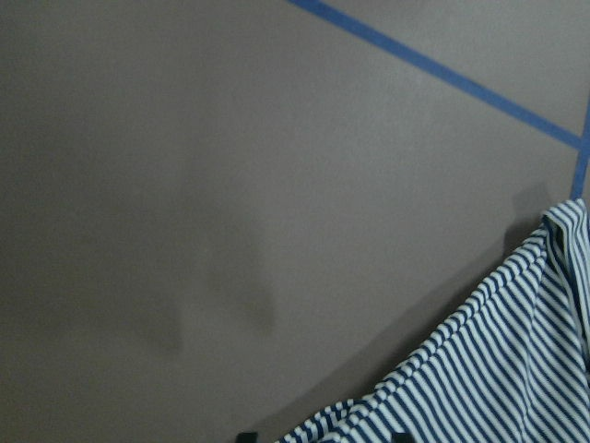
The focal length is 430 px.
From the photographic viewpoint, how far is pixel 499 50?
27.4 centimetres

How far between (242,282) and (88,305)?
2.82 inches

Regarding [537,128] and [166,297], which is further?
[537,128]

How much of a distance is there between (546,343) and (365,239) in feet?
0.428

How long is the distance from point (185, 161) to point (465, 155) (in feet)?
0.541

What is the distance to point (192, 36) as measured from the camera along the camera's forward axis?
22.1 cm

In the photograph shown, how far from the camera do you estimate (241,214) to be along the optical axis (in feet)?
0.722

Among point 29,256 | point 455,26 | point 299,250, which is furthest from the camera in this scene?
point 455,26

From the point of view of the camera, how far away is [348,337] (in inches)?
9.12

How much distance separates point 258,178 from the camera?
8.82 inches

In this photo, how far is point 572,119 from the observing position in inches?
11.33

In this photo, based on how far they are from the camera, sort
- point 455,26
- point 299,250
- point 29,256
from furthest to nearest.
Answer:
point 455,26 → point 299,250 → point 29,256

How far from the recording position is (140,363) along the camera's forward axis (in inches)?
7.92

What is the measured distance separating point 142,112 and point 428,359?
7.69 inches

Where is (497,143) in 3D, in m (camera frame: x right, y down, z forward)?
(0.126, -0.050, 0.268)

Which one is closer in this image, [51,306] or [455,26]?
[51,306]

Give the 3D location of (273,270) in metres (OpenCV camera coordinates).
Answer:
(-0.011, 0.024, 0.223)

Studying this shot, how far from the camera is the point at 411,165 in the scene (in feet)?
0.820

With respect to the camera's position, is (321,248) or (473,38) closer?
(321,248)

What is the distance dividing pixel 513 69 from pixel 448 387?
7.93 inches

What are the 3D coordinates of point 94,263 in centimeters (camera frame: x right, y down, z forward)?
(-9.3, 1.8, 19.9)

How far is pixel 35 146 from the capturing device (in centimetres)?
19.6

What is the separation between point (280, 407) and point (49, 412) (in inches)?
4.17
